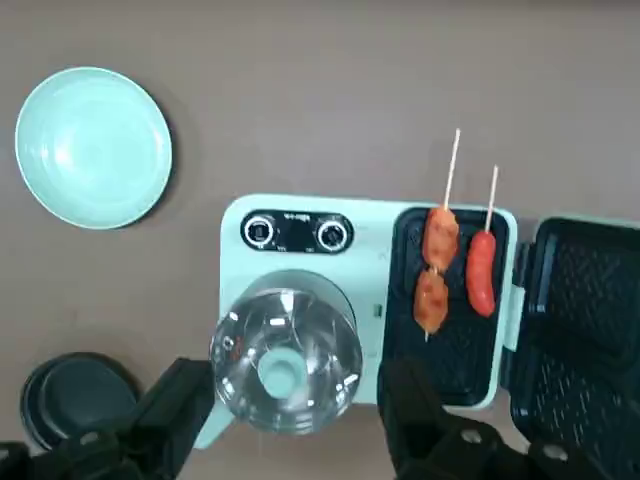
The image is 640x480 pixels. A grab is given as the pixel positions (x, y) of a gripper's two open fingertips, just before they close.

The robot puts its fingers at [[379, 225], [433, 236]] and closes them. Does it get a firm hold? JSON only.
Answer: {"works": false, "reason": "finger_hits_object"}

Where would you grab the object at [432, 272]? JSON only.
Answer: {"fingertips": [[411, 257], [455, 267]]}

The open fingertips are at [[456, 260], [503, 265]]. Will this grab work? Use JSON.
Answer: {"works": true}

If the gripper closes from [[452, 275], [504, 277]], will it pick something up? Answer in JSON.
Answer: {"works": true}

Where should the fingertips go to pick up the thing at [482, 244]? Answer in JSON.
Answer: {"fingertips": [[457, 268], [501, 267]]}

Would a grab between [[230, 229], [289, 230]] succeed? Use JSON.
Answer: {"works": true}

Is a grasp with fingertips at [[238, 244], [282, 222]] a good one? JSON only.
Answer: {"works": true}

